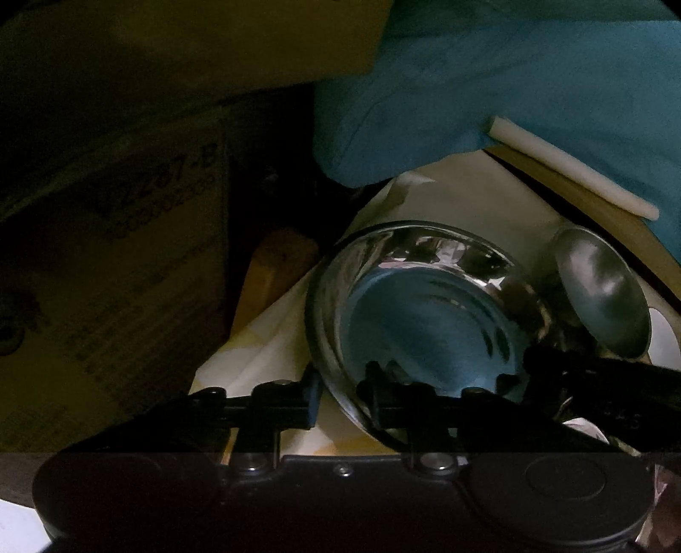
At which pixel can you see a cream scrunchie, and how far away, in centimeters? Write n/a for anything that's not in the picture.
n/a
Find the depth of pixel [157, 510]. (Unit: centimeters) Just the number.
4.1
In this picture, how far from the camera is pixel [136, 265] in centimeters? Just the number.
10.5
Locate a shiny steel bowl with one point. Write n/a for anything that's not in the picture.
[425, 323]
